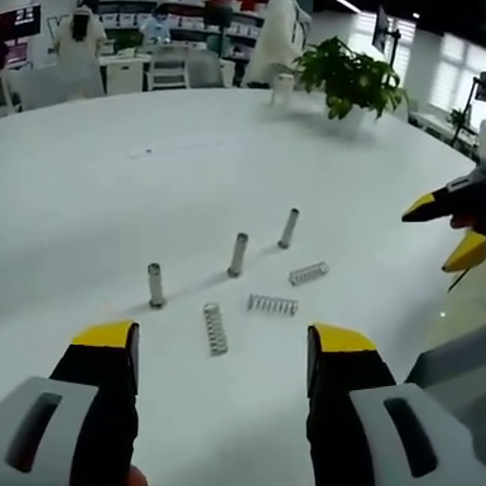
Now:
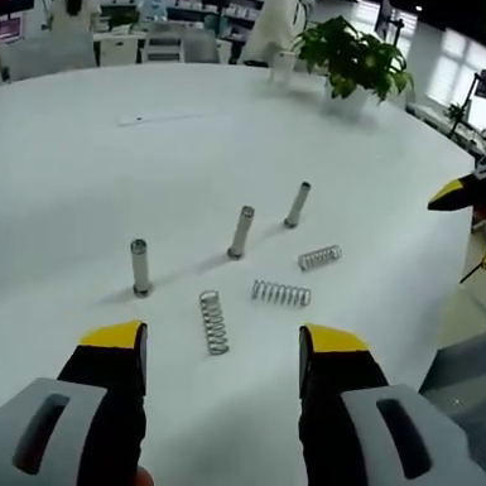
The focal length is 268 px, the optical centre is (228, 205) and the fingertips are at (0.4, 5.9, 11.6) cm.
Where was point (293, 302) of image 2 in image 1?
[283, 312]
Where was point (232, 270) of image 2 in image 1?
[231, 286]
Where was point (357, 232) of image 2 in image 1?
[347, 248]
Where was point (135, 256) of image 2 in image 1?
[152, 276]
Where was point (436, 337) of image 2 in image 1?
[421, 341]
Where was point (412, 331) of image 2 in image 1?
[393, 337]
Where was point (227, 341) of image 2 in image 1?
[227, 343]
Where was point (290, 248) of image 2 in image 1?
[282, 266]
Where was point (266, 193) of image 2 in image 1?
[265, 215]
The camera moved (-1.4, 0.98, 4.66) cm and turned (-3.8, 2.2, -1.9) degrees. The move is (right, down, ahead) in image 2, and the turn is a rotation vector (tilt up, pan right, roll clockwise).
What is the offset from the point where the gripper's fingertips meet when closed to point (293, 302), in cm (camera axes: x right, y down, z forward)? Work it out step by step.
Same point in image 1: (283, 312)
Lens distortion: small
With the camera's turn undone = (283, 312) rotated by (3.8, -2.2, 1.9) degrees = (268, 293)
Shift in x = 268 − 293 = -25 px
Pixels from centre = 268 − 228 = 40 px
Depth = (focal length × move right − pixels from centre × move ahead) ÷ shift = (268 × (-1.4) − 40 × 4.66) ÷ (-25) = (-375.2 − 186.4) ÷ (-25) = -561.6 ÷ (-25) = 22.5 cm
Right of the camera ≈ 5.9 cm
Down from the camera ≈ 8.7 cm
Offset = (right, down, depth) − fingertips = (5.9, 8.7, 22.5) − (0.4, 5.9, 11.6) = (5.5, 2.8, 10.9) cm
Is that point where the fingertips would close? no
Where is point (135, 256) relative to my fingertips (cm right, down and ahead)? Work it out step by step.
Same point in image 1: (152, 276)
Lens distortion: small
With the camera's turn undone = (152, 276) rotated by (3.8, -2.2, 1.9) degrees = (140, 255)
Shift in x = 140 − 135 = 5 px, too small to triangulate
Depth ≈ 17.3 cm
Right of the camera ≈ -6.3 cm
Down from the camera ≈ 3.5 cm
Offset = (right, down, depth) − fingertips = (-6.3, 3.5, 17.3) − (0.4, 5.9, 11.6) = (-6.7, -2.4, 5.7) cm
Is that point where the fingertips would close? no
